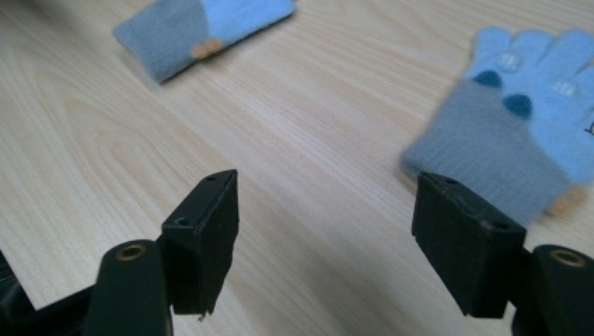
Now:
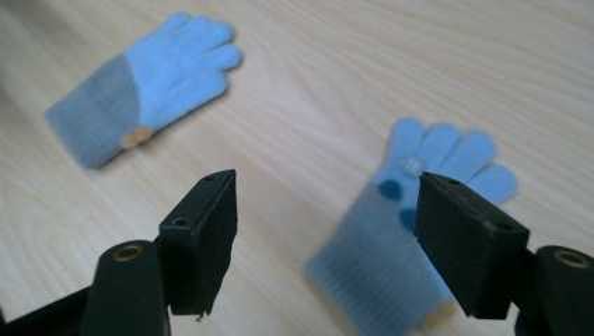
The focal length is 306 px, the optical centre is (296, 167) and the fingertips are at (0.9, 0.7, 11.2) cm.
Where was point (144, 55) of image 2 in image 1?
out of view
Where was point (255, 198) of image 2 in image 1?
[333, 103]
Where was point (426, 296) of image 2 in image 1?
[552, 178]
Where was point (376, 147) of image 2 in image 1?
[458, 55]
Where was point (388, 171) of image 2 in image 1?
[480, 67]
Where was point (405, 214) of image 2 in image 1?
[509, 100]
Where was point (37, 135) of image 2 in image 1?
[101, 58]
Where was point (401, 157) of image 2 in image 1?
[492, 55]
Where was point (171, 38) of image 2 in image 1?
out of view
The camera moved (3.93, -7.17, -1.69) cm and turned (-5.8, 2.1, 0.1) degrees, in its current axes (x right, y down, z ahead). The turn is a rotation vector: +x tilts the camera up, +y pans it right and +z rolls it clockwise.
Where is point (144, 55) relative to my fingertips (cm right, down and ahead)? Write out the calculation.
Match in image 1: out of view, so can't triangulate
Estimated depth ≈ 21.6 cm
Right of the camera = (x − centre x) × depth ÷ focal length = (144 − 296) × 21.6 ÷ 306 = -10.7 cm
Down from the camera = (y − centre y) × depth ÷ focal length = (55 − 167) × 21.6 ÷ 306 = -7.9 cm
Offset = (right, down, depth) − fingertips = (-10.7, -7.9, 21.6) − (0.9, 0.7, 11.2) = (-11.6, -8.6, 10.4) cm
Would the fingertips close on that exact spot? no
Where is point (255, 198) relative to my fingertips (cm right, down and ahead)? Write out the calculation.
Match in image 1: (333, 103)
Lens distortion: small
Corrected for the turn = (333, 103) rotated by (5.8, -2.1, -0.1) degrees = (322, 70)
Parallax in y = 70 − 198 = -128 px
Pixels from centre = 70 − 167 = -97 px
Depth = (focal length × move down − pixels from centre × move ahead) ÷ parallax = (306 × (-7.17) − (-97) × (-1.69)) ÷ (-128) = (-2194.02 − 163.93) ÷ (-128) = -2357.95 ÷ (-128) = 18.4 cm
Right of the camera = (x − centre x) × depth ÷ focal length = (255 − 296) × 18.4 ÷ 306 = -2.5 cm
Down from the camera = (y − centre y) × depth ÷ focal length = (198 − 167) × 18.4 ÷ 306 = 1.9 cm
Offset = (right, down, depth) − fingertips = (-2.5, 1.9, 18.4) − (0.9, 0.7, 11.2) = (-3.4, 1.2, 7.2) cm
Would the fingertips close on that exact spot? no
